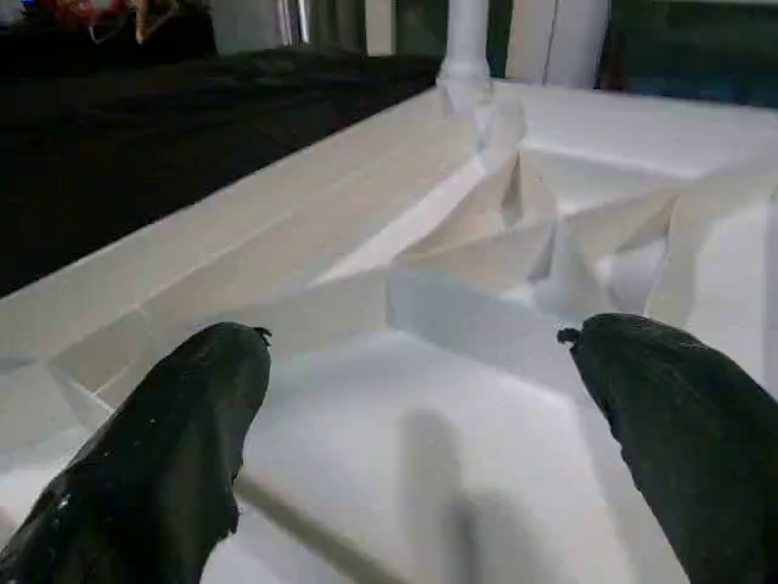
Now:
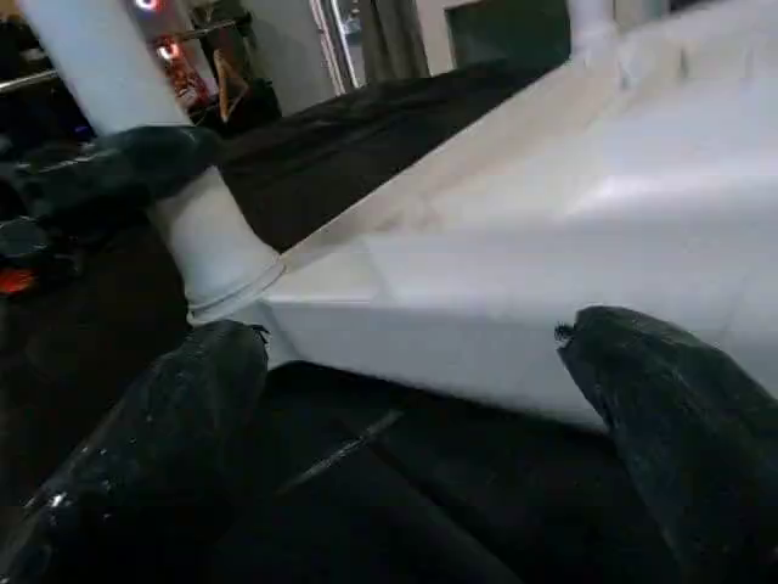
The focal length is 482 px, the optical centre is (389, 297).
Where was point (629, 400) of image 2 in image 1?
on the gripper
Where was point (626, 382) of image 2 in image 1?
on the gripper
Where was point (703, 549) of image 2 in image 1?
on the gripper
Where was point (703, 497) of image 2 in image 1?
on the gripper
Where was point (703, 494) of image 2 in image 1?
on the gripper
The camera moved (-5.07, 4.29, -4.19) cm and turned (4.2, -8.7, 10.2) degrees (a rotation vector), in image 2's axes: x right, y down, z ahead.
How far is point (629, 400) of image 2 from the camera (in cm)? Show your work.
Same point in image 1: it moves with the camera, so can't triangulate
Depth by eye: about 8.1 cm
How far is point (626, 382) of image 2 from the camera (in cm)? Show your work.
Same point in image 1: it moves with the camera, so can't triangulate
Depth by eye: about 8.2 cm
